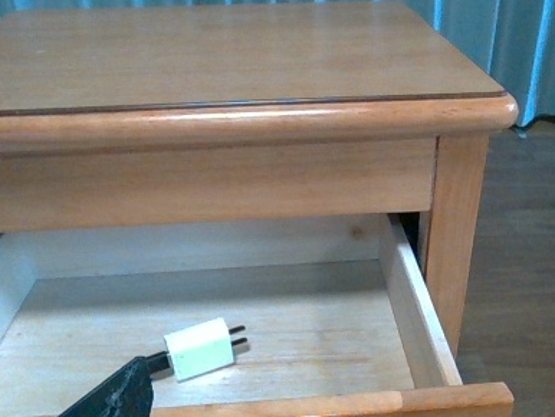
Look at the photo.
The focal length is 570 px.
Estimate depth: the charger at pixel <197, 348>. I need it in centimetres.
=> Roughly 43.9 centimetres.
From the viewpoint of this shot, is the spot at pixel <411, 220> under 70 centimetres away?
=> Yes
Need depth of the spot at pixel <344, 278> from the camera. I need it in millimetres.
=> 535 millimetres.
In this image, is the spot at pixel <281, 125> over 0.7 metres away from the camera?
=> No
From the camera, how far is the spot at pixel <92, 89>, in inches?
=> That's 16.7 inches.
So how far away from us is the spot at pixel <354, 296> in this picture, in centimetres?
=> Approximately 51.1 centimetres.
